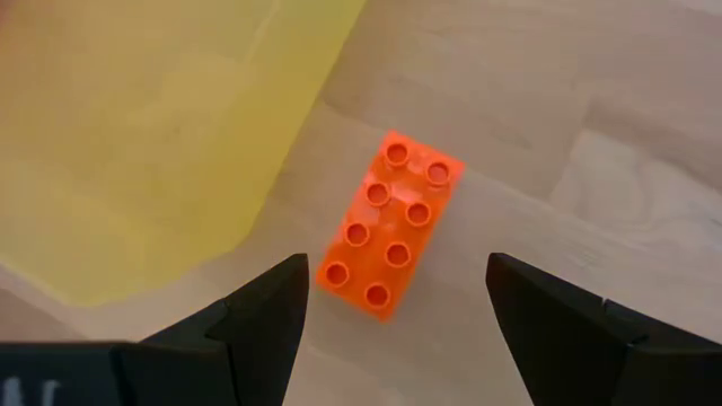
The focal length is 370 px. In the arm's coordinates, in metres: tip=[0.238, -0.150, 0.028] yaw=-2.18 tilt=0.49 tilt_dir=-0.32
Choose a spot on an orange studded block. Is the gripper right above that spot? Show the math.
Orange studded block: pixel (388, 223)
Spot straight below the gripper: (400, 264)
Gap right in the image ≈ -0.003 m
Gap up in the image ≈ 0.014 m
Image right, in the arm's axes = (cos(yaw), sin(yaw)) = (cos(-2.18), sin(-2.18)) = (-0.572, -0.820)
Image up, in the arm's axes = (-sin(yaw), cos(yaw)) = (0.820, -0.572)
Move = gap right × image right + gap up × image up = -0.003 × (-0.572, -0.820) + 0.014 × (0.820, -0.572) = (0.013, -0.006) m
Target = tip + move = (0.238, -0.150) + (0.013, -0.006) = (0.251, -0.156) m
Distance to move = √(0.013² + (-0.006)²) = 0.014 m
Lined up (within 0.02 m)? 0.014 < 0.02, so yes
